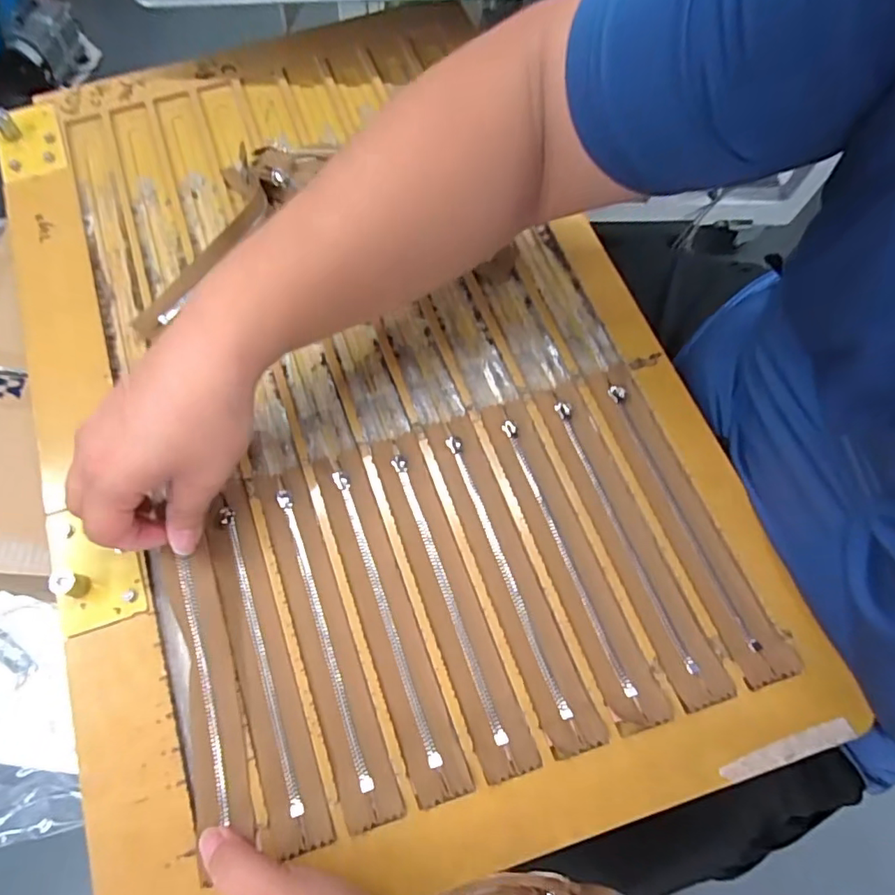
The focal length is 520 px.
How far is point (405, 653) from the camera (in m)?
0.33
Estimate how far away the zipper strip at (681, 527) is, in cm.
34.1
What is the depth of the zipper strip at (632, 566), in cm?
33.8
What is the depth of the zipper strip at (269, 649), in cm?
32.2
